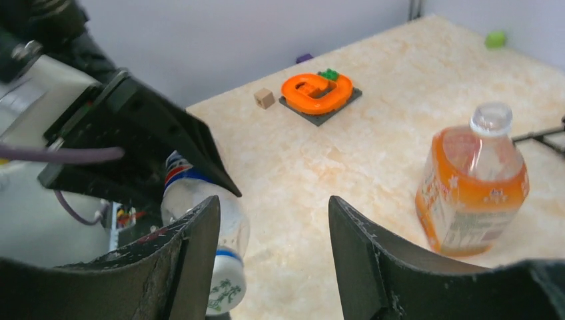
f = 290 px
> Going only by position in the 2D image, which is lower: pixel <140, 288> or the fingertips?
pixel <140, 288>
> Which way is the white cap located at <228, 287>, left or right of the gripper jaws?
left
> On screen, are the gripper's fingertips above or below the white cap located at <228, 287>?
above
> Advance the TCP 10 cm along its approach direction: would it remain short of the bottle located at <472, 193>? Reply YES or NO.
NO
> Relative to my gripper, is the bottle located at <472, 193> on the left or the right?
right
